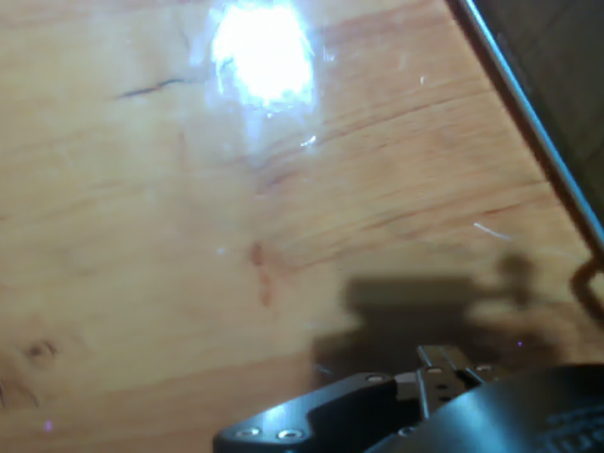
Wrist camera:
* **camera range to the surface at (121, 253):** 44.4 centimeters
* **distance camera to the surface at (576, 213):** 44.0 centimeters
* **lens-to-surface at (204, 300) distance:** 44.8 centimeters
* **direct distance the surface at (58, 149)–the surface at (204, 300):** 15.5 centimeters
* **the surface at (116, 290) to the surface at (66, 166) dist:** 9.9 centimeters
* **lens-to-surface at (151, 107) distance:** 43.2 centimeters
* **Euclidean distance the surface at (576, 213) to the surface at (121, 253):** 35.7 centimeters
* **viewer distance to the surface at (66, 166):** 43.7 centimeters
